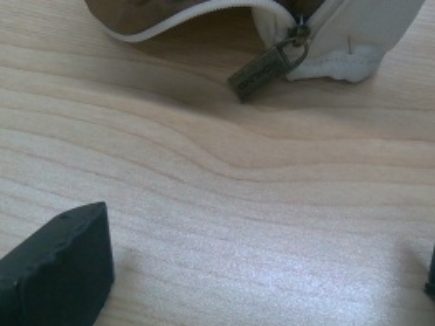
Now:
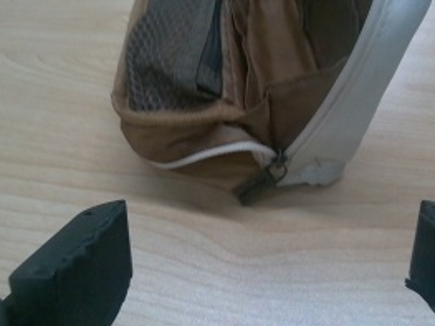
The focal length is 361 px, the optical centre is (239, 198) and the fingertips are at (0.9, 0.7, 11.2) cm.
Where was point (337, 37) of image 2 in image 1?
out of view
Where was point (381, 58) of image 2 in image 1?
out of view
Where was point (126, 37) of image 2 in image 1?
out of view
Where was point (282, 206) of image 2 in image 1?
[294, 105]
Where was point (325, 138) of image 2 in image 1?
[363, 7]
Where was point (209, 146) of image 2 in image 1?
[197, 1]
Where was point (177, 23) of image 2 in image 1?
out of view
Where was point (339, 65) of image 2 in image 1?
out of view
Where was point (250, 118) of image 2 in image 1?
out of view
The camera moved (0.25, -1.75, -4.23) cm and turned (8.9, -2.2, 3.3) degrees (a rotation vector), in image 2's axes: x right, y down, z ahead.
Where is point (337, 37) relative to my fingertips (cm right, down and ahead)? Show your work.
Same point in image 1: out of view, so can't triangulate
Estimated depth: about 13.1 cm
Right of the camera = (x - centre x) * depth / focal length = (337 - 239) * 13.1 / 361 = 3.6 cm
Down from the camera = (y - centre y) * depth / focal length = (37 - 198) * 13.1 / 361 = -5.8 cm
Offset = (right, down, depth) - fingertips = (3.6, -5.8, 13.1) - (0.9, 0.7, 11.2) = (2.7, -6.5, 1.9) cm
Would closing now pinch that exact spot? no
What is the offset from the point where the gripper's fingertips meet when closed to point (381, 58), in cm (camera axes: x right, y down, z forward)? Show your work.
Same point in image 1: out of view, so can't triangulate
Estimated depth: about 12.0 cm
Right of the camera = (x - centre x) * depth / focal length = (381 - 239) * 12.0 / 361 = 4.7 cm
Down from the camera = (y - centre y) * depth / focal length = (58 - 198) * 12.0 / 361 = -4.7 cm
Offset = (right, down, depth) - fingertips = (4.7, -4.7, 12.0) - (0.9, 0.7, 11.2) = (3.8, -5.4, 0.8) cm
Would closing now pinch that exact spot? no
